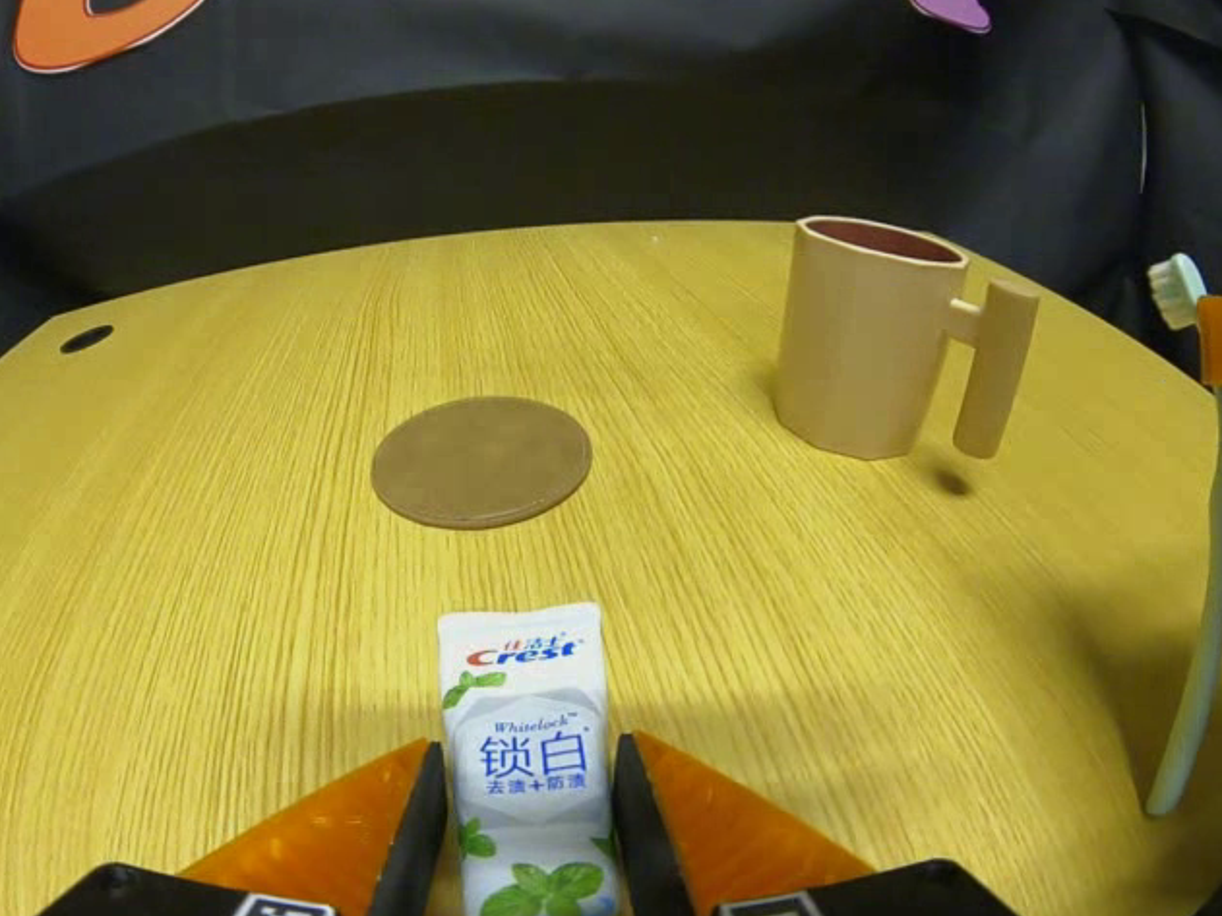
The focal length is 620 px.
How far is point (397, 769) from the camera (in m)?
0.121
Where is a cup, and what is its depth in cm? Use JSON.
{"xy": [878, 310], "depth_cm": 19.1}
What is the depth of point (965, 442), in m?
0.205
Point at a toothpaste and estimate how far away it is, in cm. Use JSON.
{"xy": [541, 829], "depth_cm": 11.3}
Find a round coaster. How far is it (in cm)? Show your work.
Pixel: (481, 461)
Edges: (372, 462), (589, 462)
Size in pixels = 589 - 372 = 217 px
Real size ≈ 8.8 cm
Distance = focal length × real size / size in pixels = 620 × 8.8 / 217 = 25.1 cm
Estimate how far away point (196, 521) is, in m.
0.222
